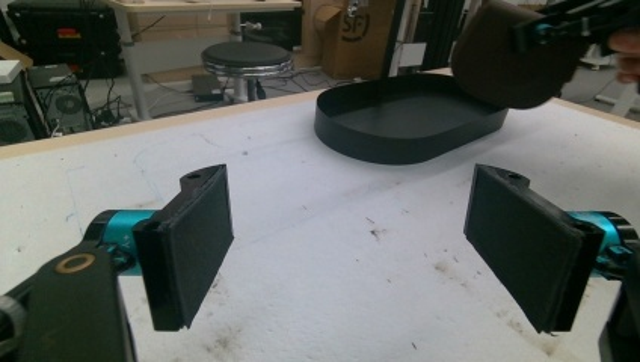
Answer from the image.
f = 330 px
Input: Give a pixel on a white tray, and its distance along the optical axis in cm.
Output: This image doesn't seem to have a white tray in it.
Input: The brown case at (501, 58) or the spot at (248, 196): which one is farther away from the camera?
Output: the brown case at (501, 58)
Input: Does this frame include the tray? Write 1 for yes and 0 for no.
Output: 1
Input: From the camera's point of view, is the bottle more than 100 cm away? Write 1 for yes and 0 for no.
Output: The camera can't see the bottle from here.
